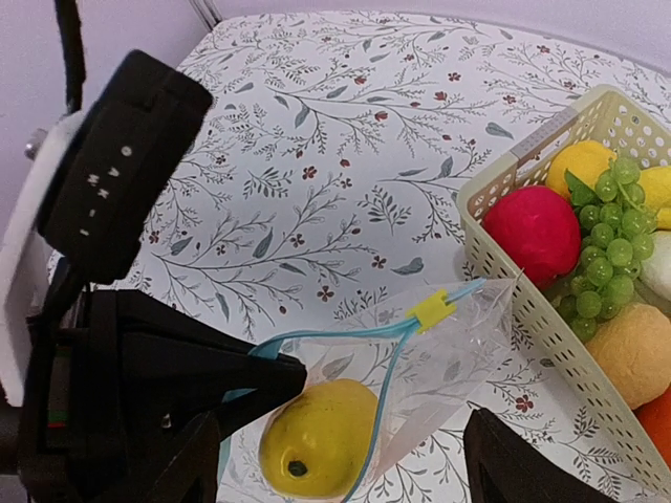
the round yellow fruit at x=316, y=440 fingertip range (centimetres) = 3.1
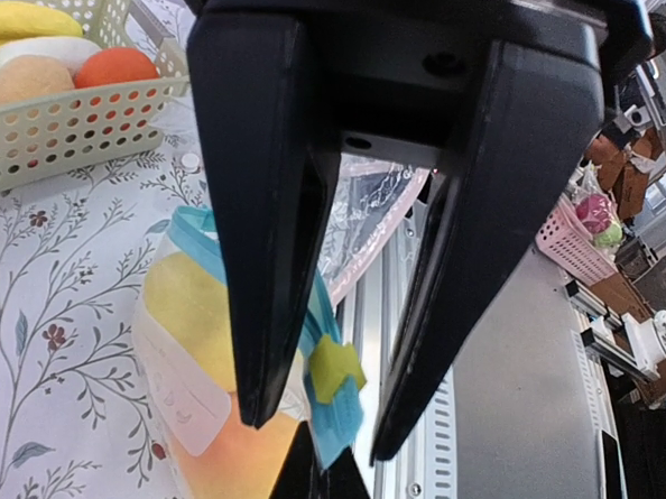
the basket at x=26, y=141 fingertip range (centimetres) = 24.5
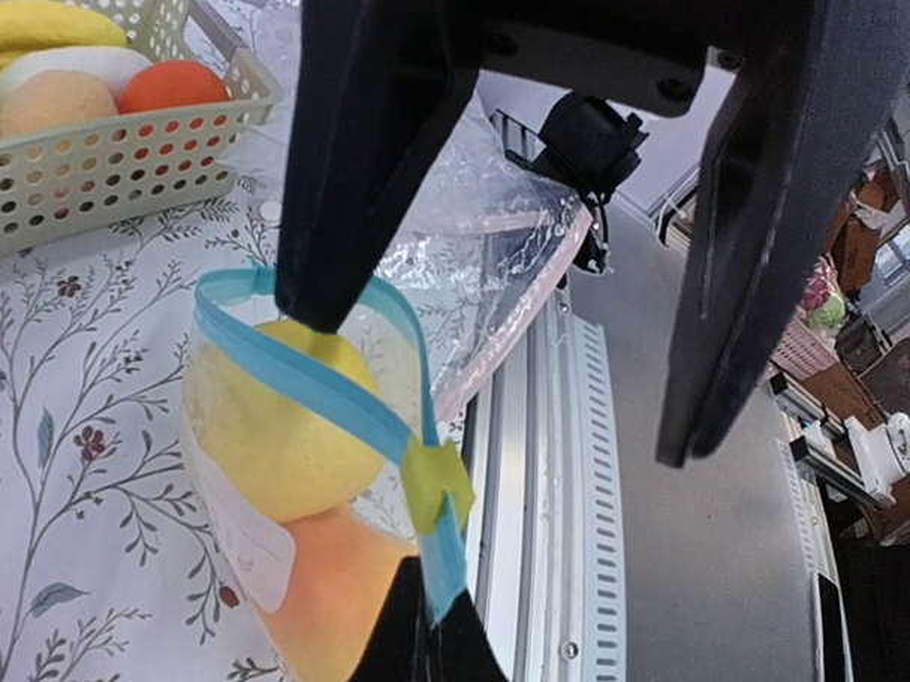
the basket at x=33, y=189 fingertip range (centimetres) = 24.1
